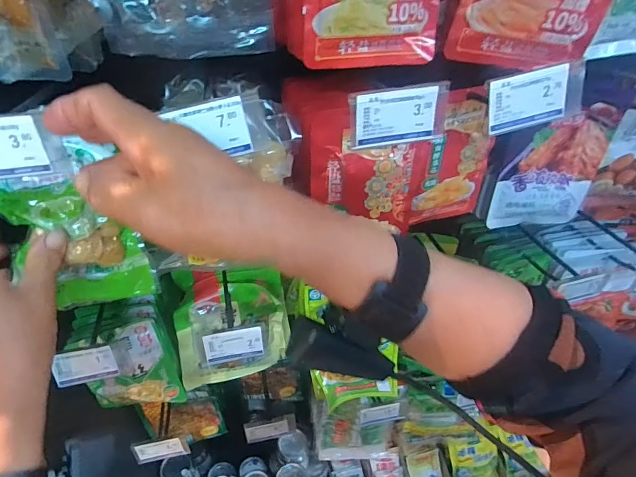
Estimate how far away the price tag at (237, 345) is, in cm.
43.9
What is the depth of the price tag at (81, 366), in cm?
41.8
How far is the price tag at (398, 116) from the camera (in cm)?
30.4
